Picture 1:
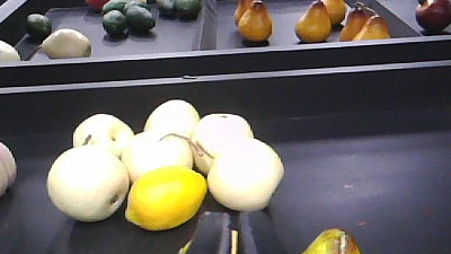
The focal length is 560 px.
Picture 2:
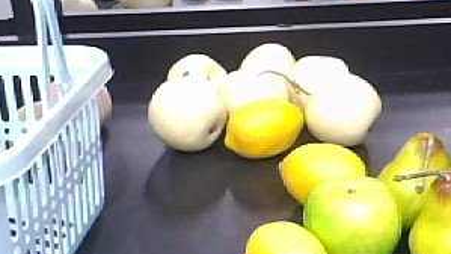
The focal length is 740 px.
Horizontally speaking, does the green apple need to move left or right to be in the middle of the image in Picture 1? right
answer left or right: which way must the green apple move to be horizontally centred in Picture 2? left
